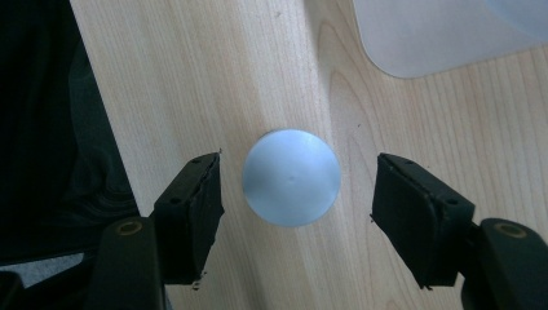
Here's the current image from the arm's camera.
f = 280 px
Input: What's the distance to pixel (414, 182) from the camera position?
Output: That's 8.0 cm.
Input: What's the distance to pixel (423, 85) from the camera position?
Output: That's 16.4 cm.
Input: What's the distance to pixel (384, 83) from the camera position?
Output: That's 16.3 cm.
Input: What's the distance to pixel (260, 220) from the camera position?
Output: That's 16.8 cm.
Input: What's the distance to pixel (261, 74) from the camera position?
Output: That's 16.0 cm.
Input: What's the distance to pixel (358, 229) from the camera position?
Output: That's 17.1 cm.
